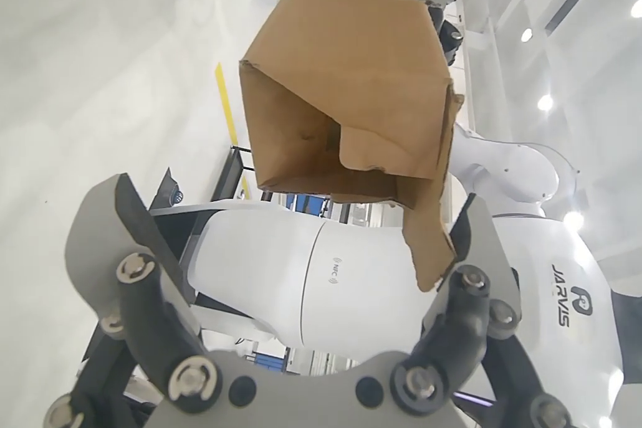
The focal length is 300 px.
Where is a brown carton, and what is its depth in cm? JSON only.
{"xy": [351, 104], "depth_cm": 11.6}
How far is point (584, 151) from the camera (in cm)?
373.4
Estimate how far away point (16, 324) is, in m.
0.183
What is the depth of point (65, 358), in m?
0.240
